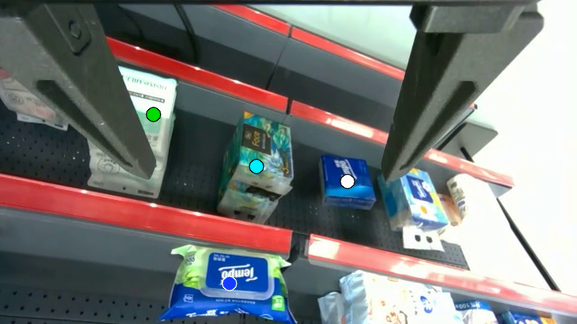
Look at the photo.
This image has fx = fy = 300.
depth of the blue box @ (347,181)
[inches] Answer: 32.4 inches.
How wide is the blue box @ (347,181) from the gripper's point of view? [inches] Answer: 5.7 inches.
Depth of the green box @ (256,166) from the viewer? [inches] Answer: 25.5 inches.
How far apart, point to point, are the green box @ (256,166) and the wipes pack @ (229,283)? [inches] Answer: 10.6 inches.
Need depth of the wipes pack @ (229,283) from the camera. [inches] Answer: 17.2 inches.
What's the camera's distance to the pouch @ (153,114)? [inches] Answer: 27.0 inches.
